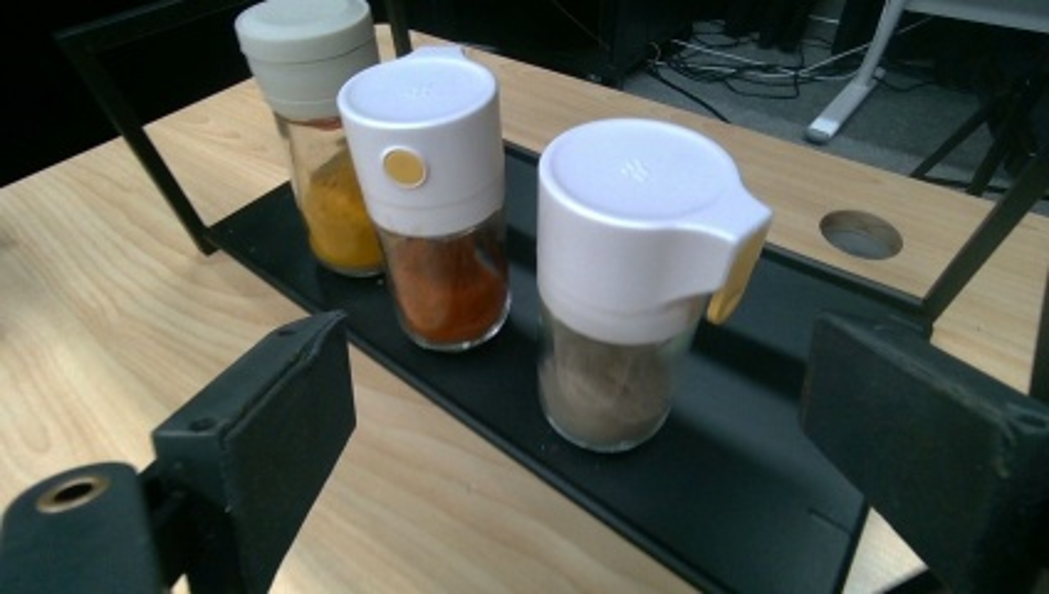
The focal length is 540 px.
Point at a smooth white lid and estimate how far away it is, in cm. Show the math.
Pixel: (308, 38)
Edge pixels: (248, 60), (377, 60)
Size in pixels = 377 - 248 = 129 px
Real size ≈ 5.3 cm
Depth = focal length · real size / size in pixels = 540 · 5.3 / 129 = 22.2 cm
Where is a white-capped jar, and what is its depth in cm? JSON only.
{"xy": [654, 221], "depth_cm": 14.2}
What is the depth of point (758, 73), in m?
1.830
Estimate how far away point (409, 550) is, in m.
0.224
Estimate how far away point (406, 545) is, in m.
0.226
